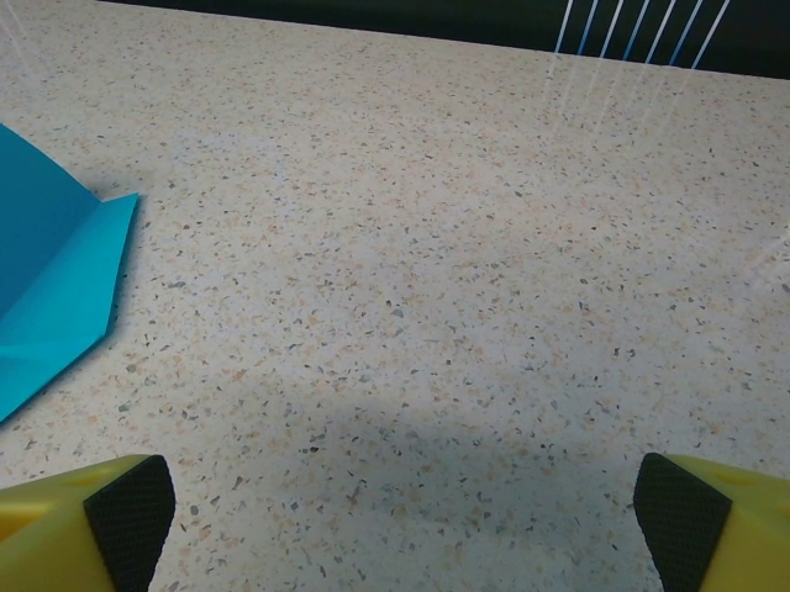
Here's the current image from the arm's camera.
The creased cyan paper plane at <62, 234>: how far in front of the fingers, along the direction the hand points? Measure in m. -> 0.149m or so.
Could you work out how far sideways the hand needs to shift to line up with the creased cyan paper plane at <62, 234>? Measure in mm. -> Close to 161mm left.
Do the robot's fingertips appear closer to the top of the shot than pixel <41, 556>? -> Yes.
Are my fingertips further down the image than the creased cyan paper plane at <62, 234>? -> Yes.
